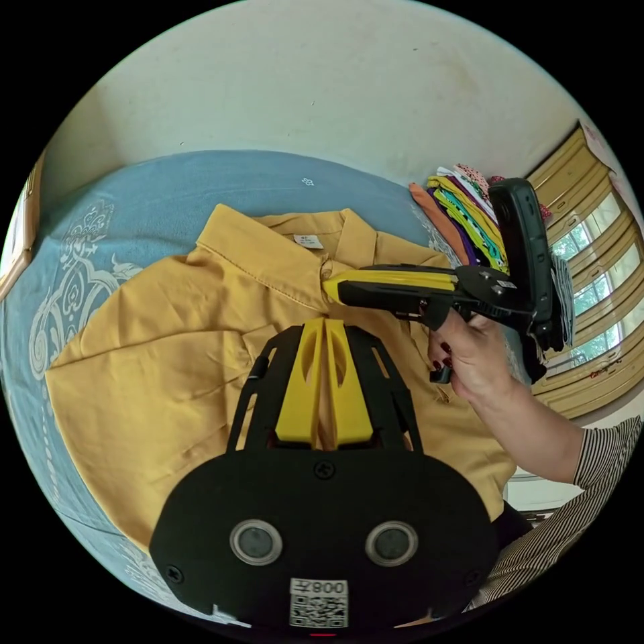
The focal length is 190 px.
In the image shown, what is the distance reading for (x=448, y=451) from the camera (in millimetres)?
309

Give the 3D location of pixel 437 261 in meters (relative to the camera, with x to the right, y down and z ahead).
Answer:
(0.341, -0.199, 0.487)

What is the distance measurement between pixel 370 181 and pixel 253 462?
33.11 inches

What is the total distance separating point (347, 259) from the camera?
328mm

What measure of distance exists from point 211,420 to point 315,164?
0.71m

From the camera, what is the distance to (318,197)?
0.41 metres

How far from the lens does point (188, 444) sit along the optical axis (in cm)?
15.9

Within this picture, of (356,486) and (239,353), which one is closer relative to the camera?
(356,486)

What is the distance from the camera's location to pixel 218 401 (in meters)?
0.20

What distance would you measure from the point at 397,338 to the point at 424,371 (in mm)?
98

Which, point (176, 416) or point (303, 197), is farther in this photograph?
point (303, 197)

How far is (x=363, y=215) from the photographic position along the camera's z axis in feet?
1.53

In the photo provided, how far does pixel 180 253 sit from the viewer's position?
0.24m

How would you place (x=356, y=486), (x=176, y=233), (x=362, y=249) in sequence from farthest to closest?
(x=362, y=249), (x=176, y=233), (x=356, y=486)

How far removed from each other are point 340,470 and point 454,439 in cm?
46.2

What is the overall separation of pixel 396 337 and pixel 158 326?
0.39 metres

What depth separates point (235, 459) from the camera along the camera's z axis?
4.8cm

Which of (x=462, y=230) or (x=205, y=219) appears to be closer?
(x=205, y=219)

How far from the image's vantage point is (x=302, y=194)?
15.46 inches

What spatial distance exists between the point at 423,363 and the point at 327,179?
0.57m

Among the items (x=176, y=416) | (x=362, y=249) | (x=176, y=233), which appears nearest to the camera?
(x=176, y=416)

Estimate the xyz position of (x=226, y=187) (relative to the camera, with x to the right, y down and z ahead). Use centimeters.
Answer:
(-21.4, -30.7, 31.2)

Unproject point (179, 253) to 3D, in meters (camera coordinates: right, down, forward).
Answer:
(-0.234, -0.119, 0.237)
